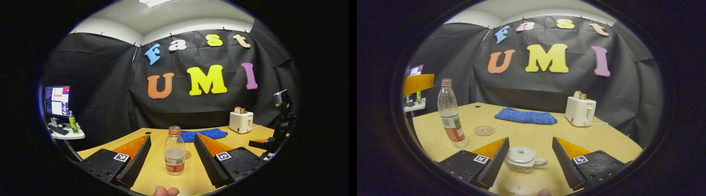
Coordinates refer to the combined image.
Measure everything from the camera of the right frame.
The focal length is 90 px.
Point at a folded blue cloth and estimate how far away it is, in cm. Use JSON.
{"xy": [526, 117], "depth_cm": 50.5}
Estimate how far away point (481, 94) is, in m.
1.037
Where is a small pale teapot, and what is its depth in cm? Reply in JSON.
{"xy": [522, 160], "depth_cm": 12.3}
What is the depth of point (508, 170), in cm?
14.3
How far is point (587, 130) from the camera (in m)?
0.386
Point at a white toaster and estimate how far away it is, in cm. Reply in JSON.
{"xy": [580, 111], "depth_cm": 41.9}
